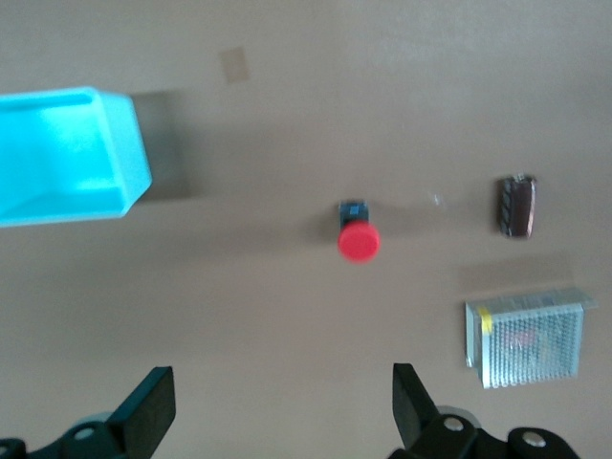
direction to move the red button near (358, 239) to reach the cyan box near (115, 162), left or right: left
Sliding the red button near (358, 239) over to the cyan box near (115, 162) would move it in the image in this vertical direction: up.
